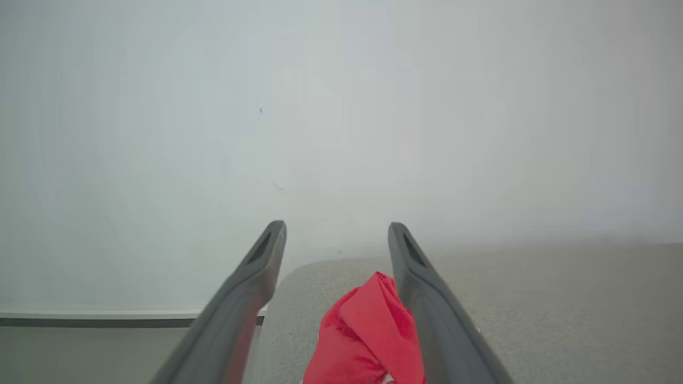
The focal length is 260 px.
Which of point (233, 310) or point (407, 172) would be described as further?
point (407, 172)

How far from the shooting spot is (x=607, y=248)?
565 millimetres

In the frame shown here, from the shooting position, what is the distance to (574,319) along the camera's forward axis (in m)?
0.349

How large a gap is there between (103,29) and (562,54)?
0.760 meters

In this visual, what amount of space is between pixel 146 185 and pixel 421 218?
0.586 meters

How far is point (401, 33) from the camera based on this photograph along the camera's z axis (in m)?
0.405

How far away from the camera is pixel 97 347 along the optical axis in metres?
0.711

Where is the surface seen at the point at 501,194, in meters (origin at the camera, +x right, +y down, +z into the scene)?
(0.330, -0.036, 0.520)

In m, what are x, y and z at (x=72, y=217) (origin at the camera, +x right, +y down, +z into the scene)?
(-0.620, 0.011, 0.587)

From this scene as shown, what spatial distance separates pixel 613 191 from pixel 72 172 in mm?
1129

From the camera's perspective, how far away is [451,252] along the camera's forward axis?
0.594m

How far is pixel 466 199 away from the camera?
0.531 metres

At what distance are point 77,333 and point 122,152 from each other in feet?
2.114

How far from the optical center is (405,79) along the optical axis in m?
0.436

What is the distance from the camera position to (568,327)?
33.9 cm

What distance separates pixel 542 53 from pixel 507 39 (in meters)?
0.065

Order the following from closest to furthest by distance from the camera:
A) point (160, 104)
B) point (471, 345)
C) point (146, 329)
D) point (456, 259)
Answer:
point (471, 345) → point (160, 104) → point (456, 259) → point (146, 329)

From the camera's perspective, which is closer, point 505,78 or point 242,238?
point 505,78

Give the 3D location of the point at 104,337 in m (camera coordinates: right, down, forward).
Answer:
(-0.689, 0.369, 0.739)

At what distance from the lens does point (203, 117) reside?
47.8 cm

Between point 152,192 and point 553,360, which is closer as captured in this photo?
point 553,360

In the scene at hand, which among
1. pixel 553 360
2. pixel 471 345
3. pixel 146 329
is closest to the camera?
pixel 471 345

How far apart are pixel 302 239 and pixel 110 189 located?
1.398ft
